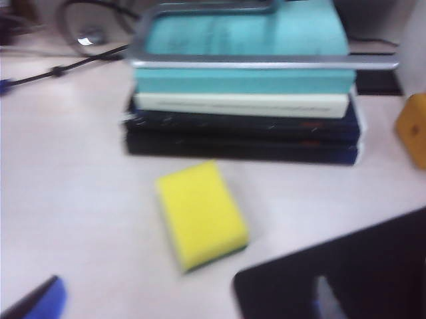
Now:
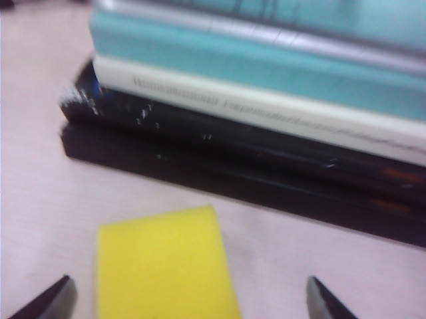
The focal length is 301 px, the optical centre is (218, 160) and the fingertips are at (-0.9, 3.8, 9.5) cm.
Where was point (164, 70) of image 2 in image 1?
[174, 93]
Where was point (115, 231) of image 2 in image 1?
[167, 178]
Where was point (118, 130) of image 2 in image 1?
[155, 131]
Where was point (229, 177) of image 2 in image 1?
[219, 145]
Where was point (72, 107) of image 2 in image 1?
[129, 122]
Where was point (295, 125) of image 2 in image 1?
[248, 109]
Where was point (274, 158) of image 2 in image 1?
[241, 129]
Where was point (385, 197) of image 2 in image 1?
[305, 138]
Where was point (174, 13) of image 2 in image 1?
[175, 62]
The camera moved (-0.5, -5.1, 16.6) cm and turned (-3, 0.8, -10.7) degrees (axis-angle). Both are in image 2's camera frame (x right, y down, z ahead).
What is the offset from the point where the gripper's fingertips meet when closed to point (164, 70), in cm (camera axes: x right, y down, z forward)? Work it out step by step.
In image 1: (174, 93)
Lens distortion: small
Corrected for the turn = (174, 93) rotated by (3, -0.8, 10.7) degrees = (184, 69)
Shift in x = 184 - 164 = 20 px
Pixels from centre = 184 - 218 = -34 px
Depth = (focal length * move right - pixels from centre * move ahead) / shift = (301 * (-0.5) - (-34) * 16.6) / 20 = (-150.5 - (-564.4)) / 20 = 413.9 / 20 = 20.7 cm
Right of the camera = (x - centre x) * depth / focal length = (164 - 218) * 20.7 / 301 = -3.7 cm
Down from the camera = (y - centre y) * depth / focal length = (70 - 160) * 20.7 / 301 = -6.2 cm
From the fingertips = (right, down, depth) - fingertips = (-3.7, -6.2, 20.7) - (-0.9, 3.8, 9.5) = (-2.8, -10.0, 11.2) cm
If I closed now, would that point be between the fingertips? no
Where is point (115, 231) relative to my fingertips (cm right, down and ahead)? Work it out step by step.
In image 1: (167, 178)
Lens distortion: small
Corrected for the turn = (167, 178) rotated by (3, -0.8, 10.7) degrees = (162, 152)
Shift in y = 152 - 231 = -79 px
Pixels from centre = 152 - 160 = -8 px
Depth = (focal length * move down - pixels from centre * move ahead) / shift = (301 * (-5.1) - (-8) * 16.6) / (-79) = (-1535.1 - (-132.8)) / (-79) = -1402.3 / (-79) = 17.8 cm
Right of the camera = (x - centre x) * depth / focal length = (115 - 218) * 17.8 / 301 = -6.1 cm
Down from the camera = (y - centre y) * depth / focal length = (231 - 160) * 17.8 / 301 = 4.2 cm
From the fingertips = (right, down, depth) - fingertips = (-6.1, 4.2, 17.8) - (-0.9, 3.8, 9.5) = (-5.2, 0.4, 8.3) cm
If I closed now, would that point be between the fingertips? no
